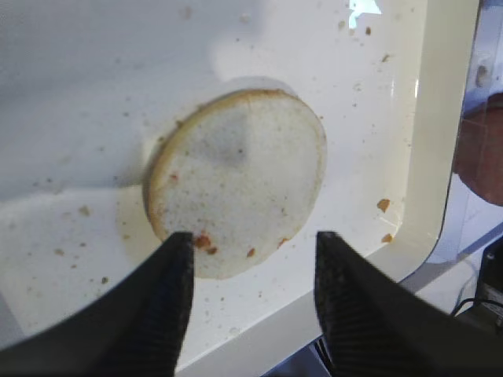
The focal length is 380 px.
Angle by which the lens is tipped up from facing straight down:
39°
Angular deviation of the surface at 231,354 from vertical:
23°
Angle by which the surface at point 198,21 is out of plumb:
85°
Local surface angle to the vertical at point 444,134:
24°
